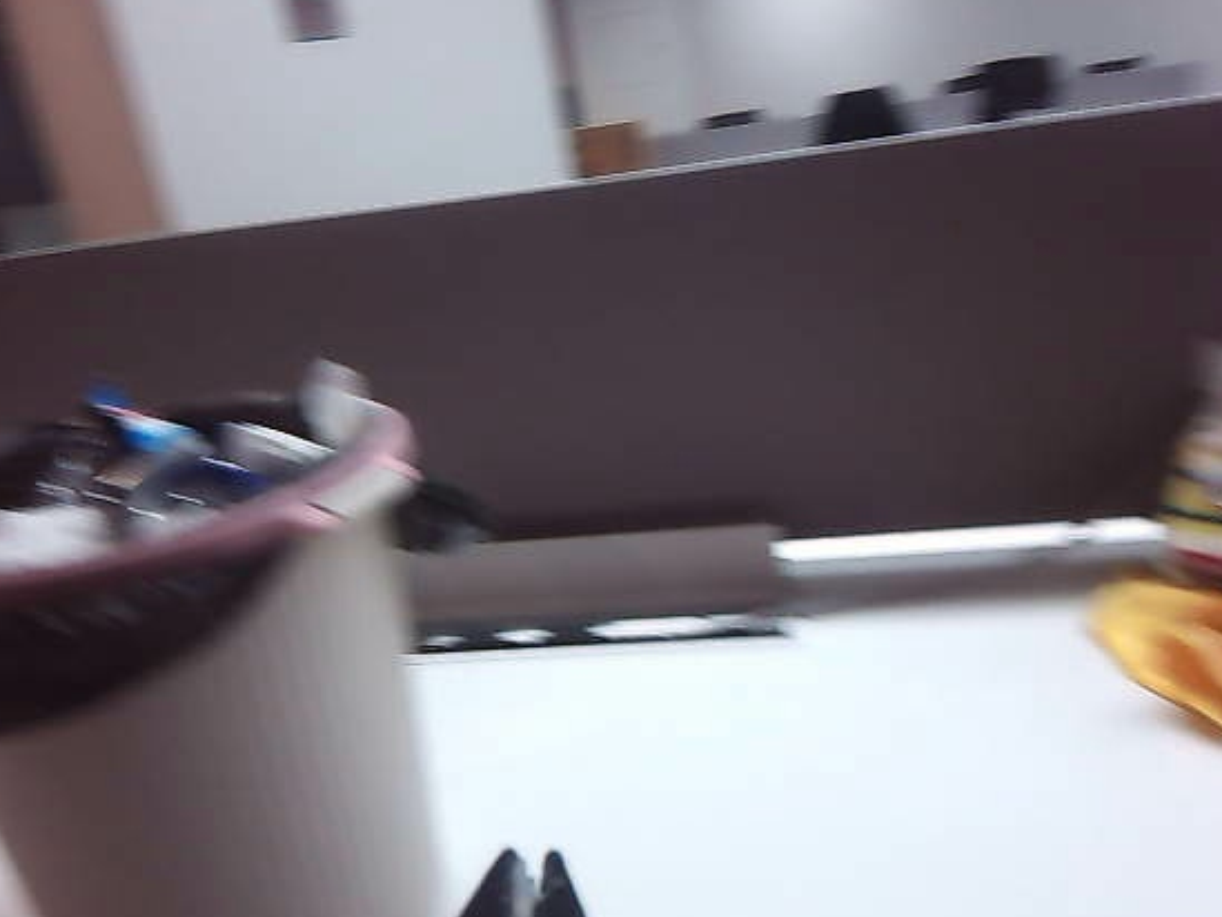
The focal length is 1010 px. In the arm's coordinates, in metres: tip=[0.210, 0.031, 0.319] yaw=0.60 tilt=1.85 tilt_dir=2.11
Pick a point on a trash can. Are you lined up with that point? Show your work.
Trash can: at (212, 820)
Going straight down, the gripper lands: below the image
Gap right in the image ~ -0.191 m
Gap up in the image ~ 0.279 m
Image right, in the arm's axes = (cos(yaw), sin(yaw)) = (cos(0.60), sin(0.60)) = (0.825, 0.565)
Image up, in the arm's axes = (-sin(yaw), cos(yaw)) = (-0.565, 0.825)
Move = gap right * image right + gap up * image up = -0.191 * (0.825, 0.565) + 0.279 * (-0.565, 0.825) = (-0.315, 0.122) m
Target = tip + move = (0.210, 0.031) + (-0.315, 0.122) = (-0.105, 0.153) m
Distance to move = sqrt((-0.315)**2 + 0.122**2) = 0.338 m
Lined up (within 0.02 m)? 0.338 >= 0.02, so no
